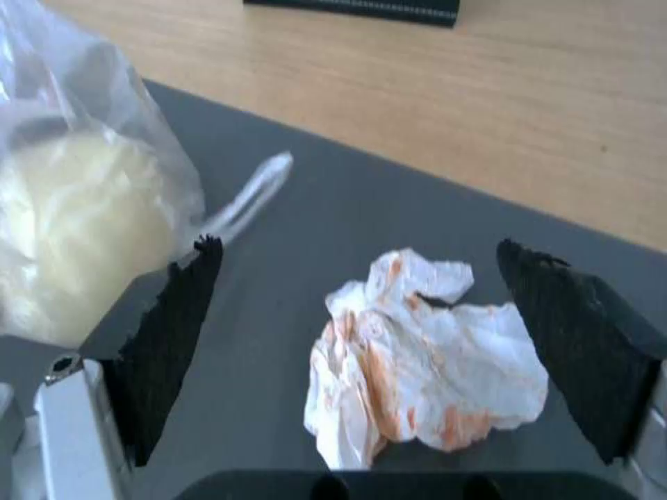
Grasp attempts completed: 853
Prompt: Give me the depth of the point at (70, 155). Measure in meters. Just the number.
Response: 0.122

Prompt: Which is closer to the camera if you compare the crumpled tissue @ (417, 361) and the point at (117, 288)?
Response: crumpled tissue @ (417, 361)

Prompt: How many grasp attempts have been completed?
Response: A total of 853 grasp attempts have been completed.

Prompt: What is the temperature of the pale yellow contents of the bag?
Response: The photo cannot reveal this.

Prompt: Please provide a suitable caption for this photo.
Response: A stained, crumpled white tissue lies between two dark gripper fingers, beside a clear bag with pale yellow contents.

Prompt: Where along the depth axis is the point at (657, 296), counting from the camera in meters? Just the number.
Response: 0.152

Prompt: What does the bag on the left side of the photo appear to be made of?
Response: The bag appears to be made of thin, transparent plastic.

